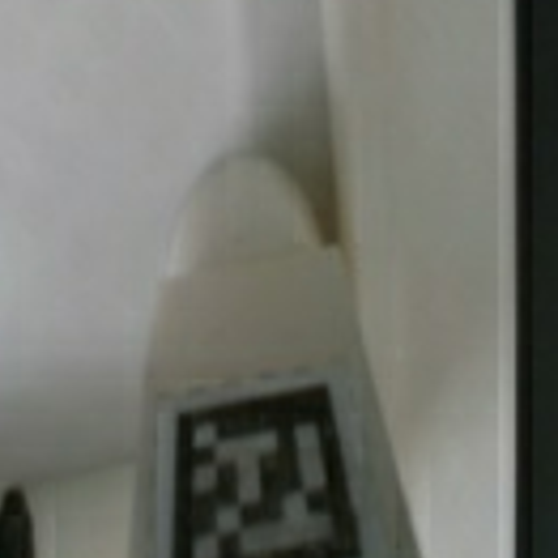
A string stretched from point (411,381) to point (181,300) would measure 42 mm.
In this image, the depth of point (146,257) is roughly 139 mm.
The distance between the lens and point (223,462) is 87 mm.
The estimated depth of point (181,300) from the camera is 109 mm.
Between point (547,223) and point (411,398), the one that lies farther from the camera is point (547,223).
The vector from point (112,351) to point (411,398) has a length of 62 mm.
